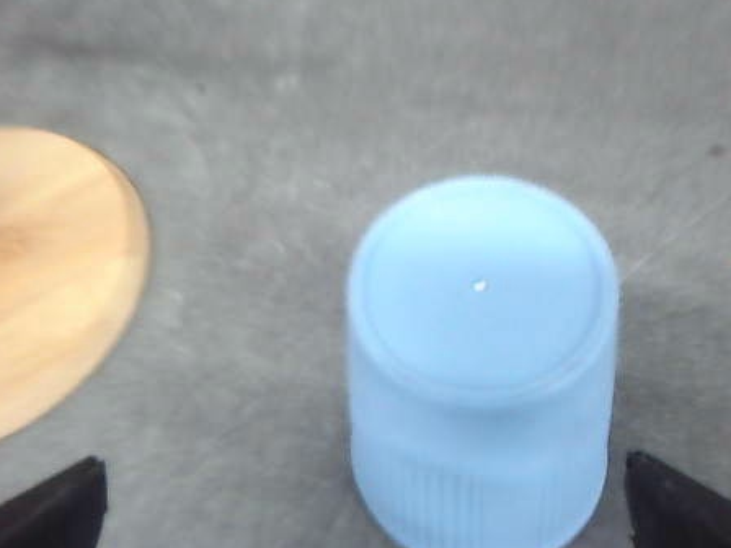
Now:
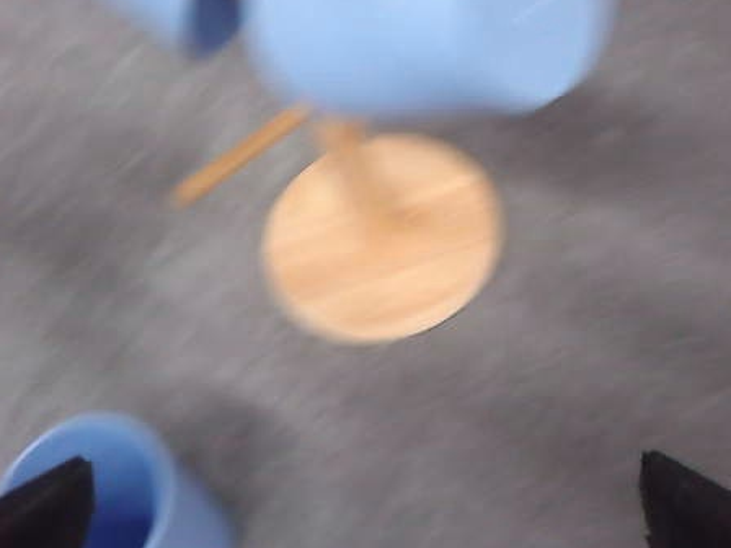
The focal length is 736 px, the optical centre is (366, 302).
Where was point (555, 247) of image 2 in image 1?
[234, 245]
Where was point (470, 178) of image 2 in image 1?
[94, 169]
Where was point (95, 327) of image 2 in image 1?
out of view
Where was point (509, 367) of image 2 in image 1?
[182, 446]
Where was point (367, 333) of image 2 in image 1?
out of view
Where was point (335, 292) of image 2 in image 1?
out of view
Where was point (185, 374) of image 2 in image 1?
out of view
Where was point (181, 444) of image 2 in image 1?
out of view
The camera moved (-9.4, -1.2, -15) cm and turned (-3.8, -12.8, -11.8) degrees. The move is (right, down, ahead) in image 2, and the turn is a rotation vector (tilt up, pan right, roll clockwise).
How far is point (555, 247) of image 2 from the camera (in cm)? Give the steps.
Match in image 1: (234, 245)
Lens distortion: small
Corrected for the turn = (234, 245) rotated by (3.8, 12.8, 11.8) degrees = (418, 188)
Disparity in x = 418 - 555 = -137 px
Pixels from centre = 418 - 366 = 52 px
Depth = (focal length × move right - pixels from centre × move ahead) / disparity = (736 × (-9.4) - 52 × (-15)) / (-137) = (-6918.4 - (-780)) / (-137) = -6138.4 / (-137) = 44.8 cm
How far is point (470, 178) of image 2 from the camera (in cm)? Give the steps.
Match in image 1: (94, 169)
Lens distortion: small
Corrected for the turn = (94, 169) rotated by (3.8, 12.8, 11.8) degrees = (302, 91)
Disparity in x = 302 - 470 = -168 px
Pixels from centre = 302 - 366 = -64 px
Depth = (focal length × move right - pixels from centre × move ahead) / disparity = (736 × (-9.4) - (-64) × (-15)) / (-168) = (-6918.4 - 960) / (-168) = -7878.4 / (-168) = 46.9 cm
